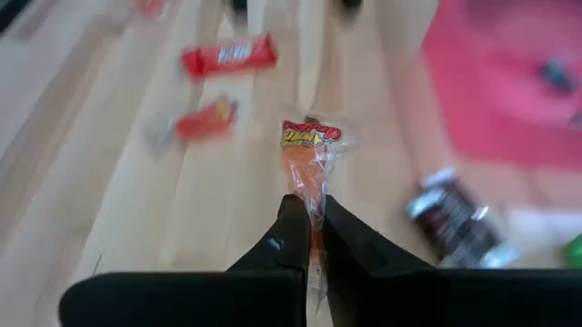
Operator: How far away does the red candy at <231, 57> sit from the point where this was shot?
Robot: That's 27.6 cm.
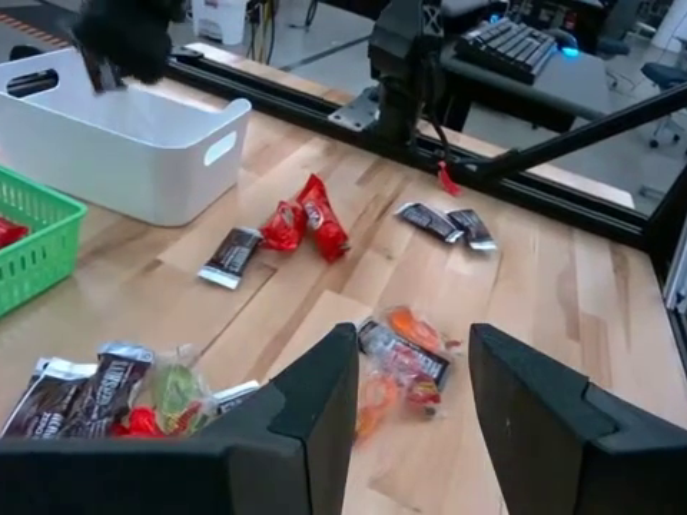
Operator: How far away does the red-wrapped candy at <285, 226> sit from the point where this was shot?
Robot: That's 40.8 cm.
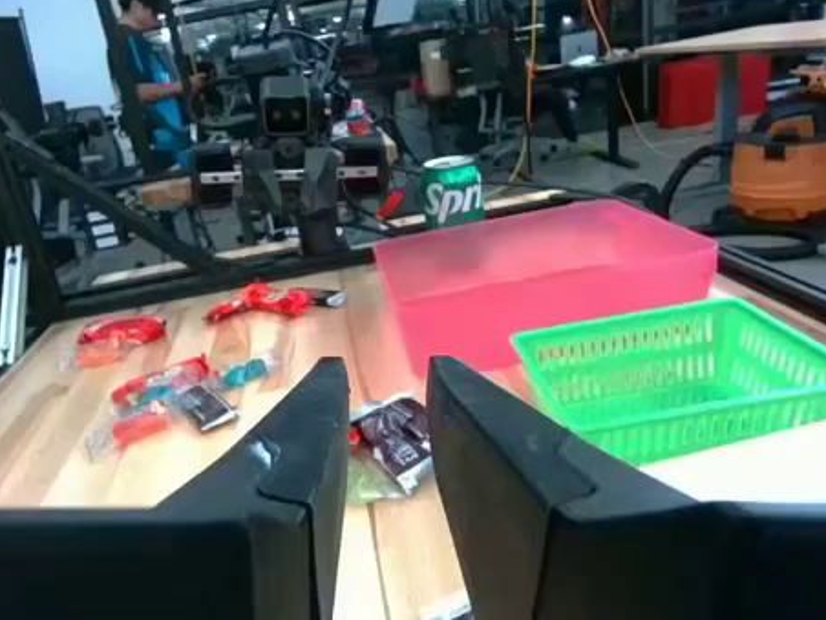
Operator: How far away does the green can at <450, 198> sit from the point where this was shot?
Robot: That's 63.2 cm.
